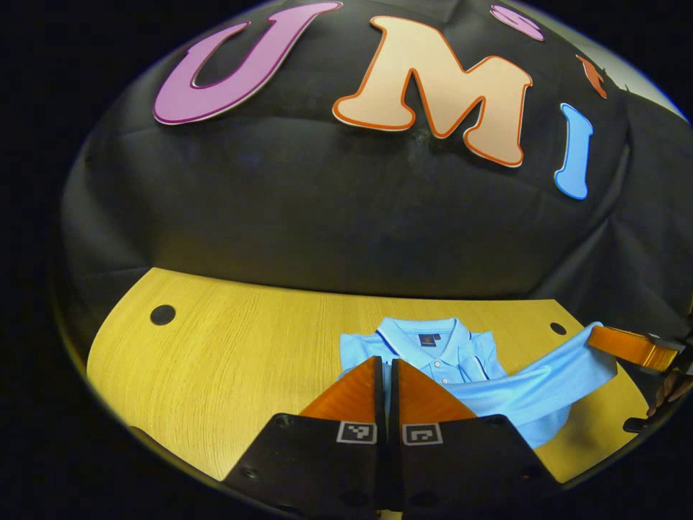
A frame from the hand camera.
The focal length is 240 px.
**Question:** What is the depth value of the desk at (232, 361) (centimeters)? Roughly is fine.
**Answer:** Approximately 25 centimeters.

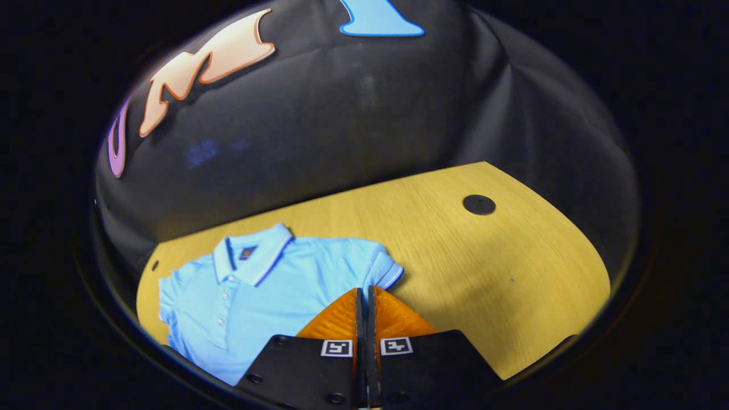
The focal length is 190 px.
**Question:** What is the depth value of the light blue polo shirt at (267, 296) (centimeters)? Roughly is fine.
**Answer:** Approximately 18 centimeters.

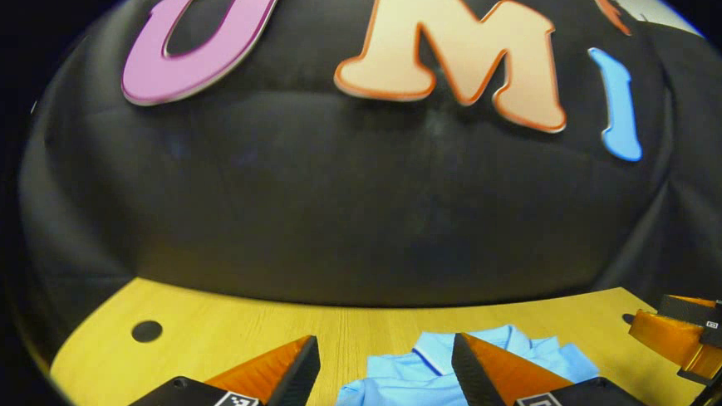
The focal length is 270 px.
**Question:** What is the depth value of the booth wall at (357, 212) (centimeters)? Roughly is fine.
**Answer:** Approximately 32 centimeters.

